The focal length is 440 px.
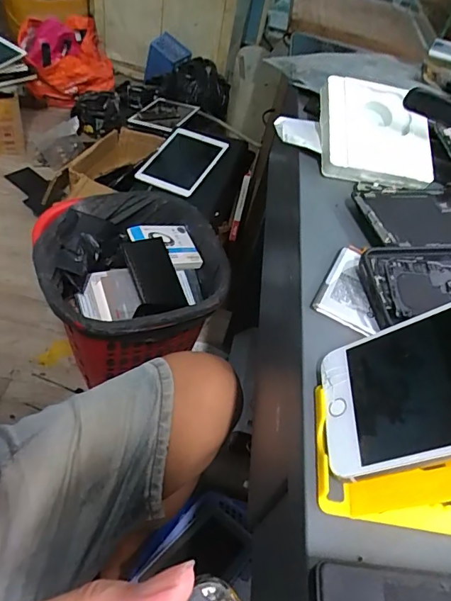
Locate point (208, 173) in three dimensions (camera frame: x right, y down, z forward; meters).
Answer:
(-0.044, -0.335, 1.163)

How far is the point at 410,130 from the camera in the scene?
417 millimetres

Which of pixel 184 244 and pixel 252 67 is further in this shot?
pixel 252 67

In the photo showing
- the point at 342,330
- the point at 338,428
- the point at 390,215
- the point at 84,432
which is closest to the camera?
the point at 338,428

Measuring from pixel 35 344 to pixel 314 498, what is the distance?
95.7cm

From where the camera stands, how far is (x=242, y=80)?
1.486 meters

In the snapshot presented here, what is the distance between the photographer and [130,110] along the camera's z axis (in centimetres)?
149.5

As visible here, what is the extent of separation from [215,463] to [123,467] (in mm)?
587

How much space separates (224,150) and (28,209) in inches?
24.10

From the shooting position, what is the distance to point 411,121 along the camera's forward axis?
41.7 centimetres

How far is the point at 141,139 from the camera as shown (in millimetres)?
1302

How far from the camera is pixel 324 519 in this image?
0.701ft

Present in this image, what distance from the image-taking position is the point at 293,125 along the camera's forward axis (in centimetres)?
44.0

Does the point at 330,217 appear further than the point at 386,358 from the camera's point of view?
Yes

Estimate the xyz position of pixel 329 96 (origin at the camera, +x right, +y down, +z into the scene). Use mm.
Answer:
(97, -190, 412)

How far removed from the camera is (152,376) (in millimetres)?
469

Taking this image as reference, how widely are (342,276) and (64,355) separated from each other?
34.11 inches

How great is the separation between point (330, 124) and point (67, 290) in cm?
57.9

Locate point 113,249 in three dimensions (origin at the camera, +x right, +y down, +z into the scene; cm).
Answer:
(-20.7, -9.5, 81.5)

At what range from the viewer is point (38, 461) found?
0.388 m

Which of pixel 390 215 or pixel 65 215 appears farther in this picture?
pixel 65 215

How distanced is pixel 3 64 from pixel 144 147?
47.4 centimetres

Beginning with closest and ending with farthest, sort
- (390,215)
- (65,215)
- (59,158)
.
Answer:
1. (390,215)
2. (65,215)
3. (59,158)
